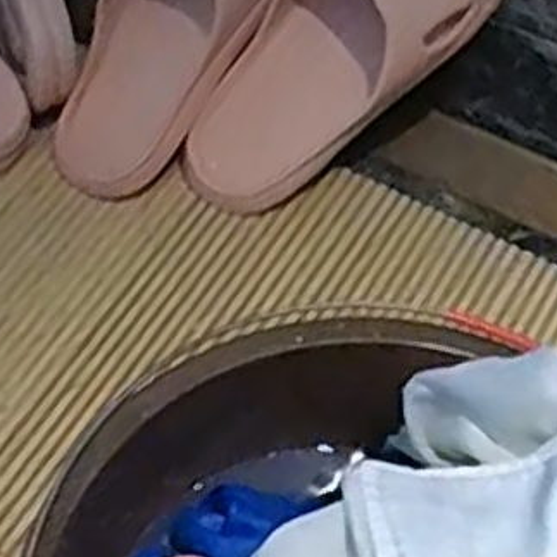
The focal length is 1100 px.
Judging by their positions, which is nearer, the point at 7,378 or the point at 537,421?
the point at 537,421

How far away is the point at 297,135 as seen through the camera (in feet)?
2.327

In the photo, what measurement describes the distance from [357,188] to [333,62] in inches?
3.40

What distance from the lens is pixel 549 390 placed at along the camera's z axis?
1.432 feet

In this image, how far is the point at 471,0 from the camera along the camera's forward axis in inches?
27.65

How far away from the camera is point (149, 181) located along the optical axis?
72.6 cm

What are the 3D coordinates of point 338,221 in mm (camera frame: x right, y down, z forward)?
(38, -36, 736)

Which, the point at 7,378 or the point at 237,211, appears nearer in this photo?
the point at 7,378

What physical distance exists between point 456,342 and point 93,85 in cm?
35.6

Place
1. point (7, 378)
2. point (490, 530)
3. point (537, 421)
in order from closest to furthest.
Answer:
1. point (490, 530)
2. point (537, 421)
3. point (7, 378)

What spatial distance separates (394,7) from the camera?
2.273ft

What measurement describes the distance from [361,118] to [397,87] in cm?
2.8

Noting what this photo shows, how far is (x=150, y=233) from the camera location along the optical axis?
0.713 metres

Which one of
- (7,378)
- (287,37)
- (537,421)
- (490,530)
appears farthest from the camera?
(287,37)

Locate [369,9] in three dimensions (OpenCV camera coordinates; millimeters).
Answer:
(54, -162, 698)

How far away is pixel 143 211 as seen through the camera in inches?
28.40

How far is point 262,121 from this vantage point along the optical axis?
2.350ft

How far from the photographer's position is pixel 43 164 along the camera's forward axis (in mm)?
727

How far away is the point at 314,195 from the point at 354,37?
3.98 inches

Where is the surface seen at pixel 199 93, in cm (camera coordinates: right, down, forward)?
(-5.2, -11.8, 72.0)

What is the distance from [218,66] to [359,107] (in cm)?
9.5

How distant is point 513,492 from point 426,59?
36.3 cm
